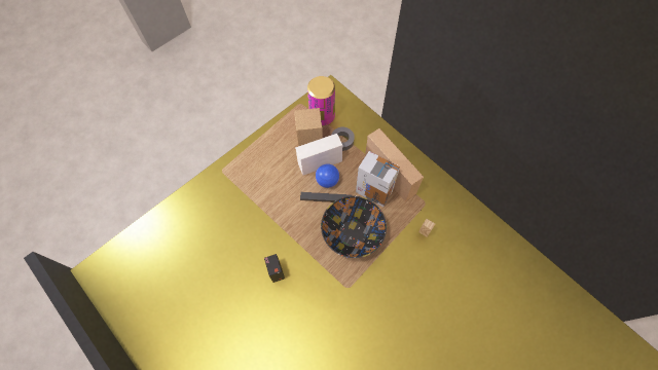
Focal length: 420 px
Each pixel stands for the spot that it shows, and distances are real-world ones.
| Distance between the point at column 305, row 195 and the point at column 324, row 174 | 71 millimetres |
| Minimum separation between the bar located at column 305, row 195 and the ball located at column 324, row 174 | 13 millimetres |
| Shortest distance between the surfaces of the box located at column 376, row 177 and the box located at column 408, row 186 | 8 millimetres |
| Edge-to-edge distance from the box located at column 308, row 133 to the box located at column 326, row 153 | 23 millimetres |
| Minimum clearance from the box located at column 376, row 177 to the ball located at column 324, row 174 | 45 millimetres |
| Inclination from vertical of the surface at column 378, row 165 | 90 deg |
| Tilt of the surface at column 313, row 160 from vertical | 1 deg |
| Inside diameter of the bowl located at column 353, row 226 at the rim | 137 millimetres |
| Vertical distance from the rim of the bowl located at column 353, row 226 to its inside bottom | 51 millimetres |
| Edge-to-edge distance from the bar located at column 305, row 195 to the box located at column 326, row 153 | 48 millimetres |
